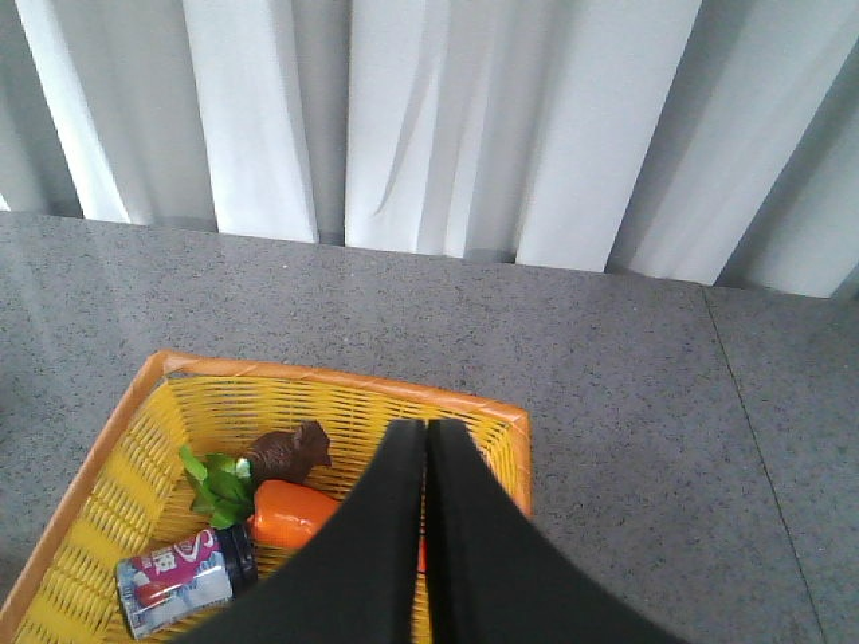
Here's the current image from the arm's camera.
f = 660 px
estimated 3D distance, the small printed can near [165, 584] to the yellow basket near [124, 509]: 6.7cm
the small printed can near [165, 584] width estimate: 4.1cm
